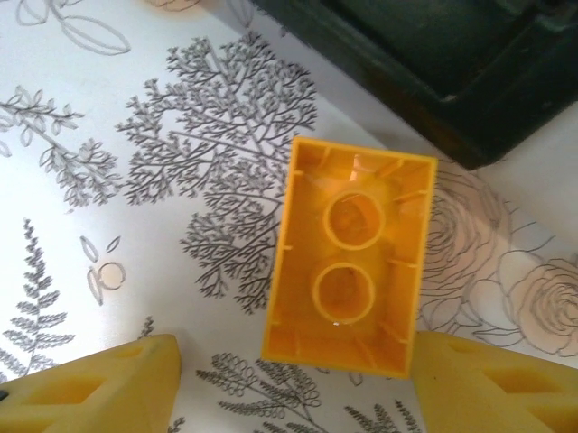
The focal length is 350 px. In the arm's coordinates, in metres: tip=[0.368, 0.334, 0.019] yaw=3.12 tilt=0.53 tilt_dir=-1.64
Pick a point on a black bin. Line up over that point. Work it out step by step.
Black bin: pixel (470, 81)
Spot straight below the gripper: (296, 350)
Offset right in the picture ≈ 0.031 m
Offset up in the picture ≈ 0.057 m
Picture right, in the arm's axes = (cos(yaw), sin(yaw)) = (cos(3.12), sin(3.12)) = (-1.000, 0.022)
Picture up, in the arm's axes = (-sin(yaw), cos(yaw)) = (-0.022, -1.000)
Move = offset right * picture right + offset up * picture up = 0.031 * (-1.000, 0.022) + 0.057 * (-0.022, -1.000) = (-0.032, -0.056) m
Target = tip + move = (0.368, 0.334) + (-0.032, -0.056) = (0.336, 0.278) m
Length of the move = sqrt((-0.032)^2 + (-0.056)^2) = 0.064 m
Lined up before moving (within 0.02 m)? 0.064 >= 0.02, so no
